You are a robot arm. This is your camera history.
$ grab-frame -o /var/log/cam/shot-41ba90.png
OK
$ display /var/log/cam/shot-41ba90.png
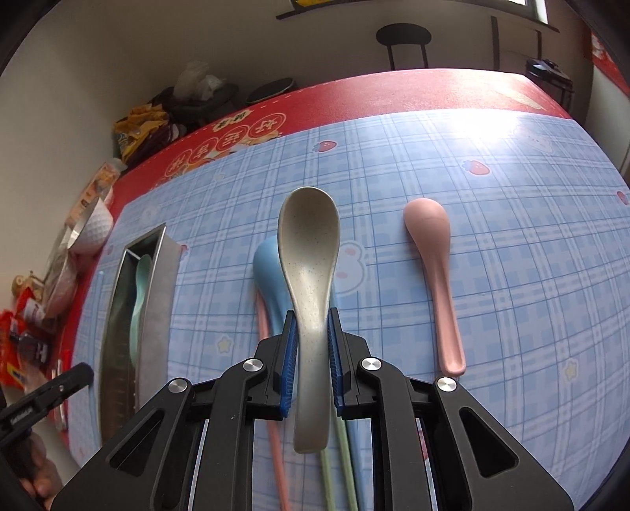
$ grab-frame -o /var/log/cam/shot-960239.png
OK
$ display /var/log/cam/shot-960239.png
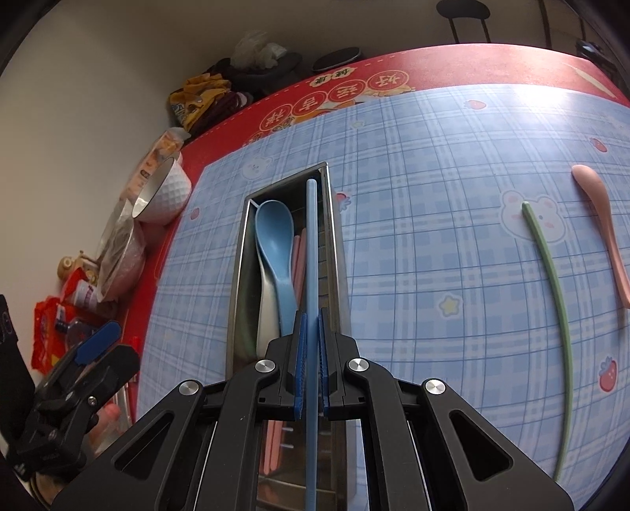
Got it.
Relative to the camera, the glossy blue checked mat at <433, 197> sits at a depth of 18.6 centimetres.
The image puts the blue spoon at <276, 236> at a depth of 22.3 centimetres.
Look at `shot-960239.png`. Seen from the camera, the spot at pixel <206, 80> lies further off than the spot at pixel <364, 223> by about 49.8 centimetres.
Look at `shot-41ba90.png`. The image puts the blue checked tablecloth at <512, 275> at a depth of 13.7 centimetres.
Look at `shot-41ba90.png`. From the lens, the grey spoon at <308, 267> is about 12.9 centimetres away.
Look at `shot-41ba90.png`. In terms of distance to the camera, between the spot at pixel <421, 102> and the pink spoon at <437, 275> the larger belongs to the spot at pixel <421, 102>.
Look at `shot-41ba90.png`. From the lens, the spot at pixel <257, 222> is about 24.8 centimetres away.
